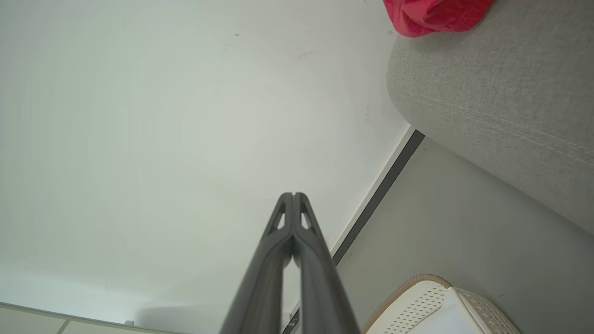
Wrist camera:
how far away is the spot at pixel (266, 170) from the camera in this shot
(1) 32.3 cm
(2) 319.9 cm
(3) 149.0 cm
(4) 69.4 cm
4
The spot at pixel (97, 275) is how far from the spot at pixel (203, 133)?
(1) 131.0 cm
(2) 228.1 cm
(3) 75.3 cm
3
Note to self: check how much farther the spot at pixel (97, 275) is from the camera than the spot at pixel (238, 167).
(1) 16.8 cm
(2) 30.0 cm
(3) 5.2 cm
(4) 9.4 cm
1
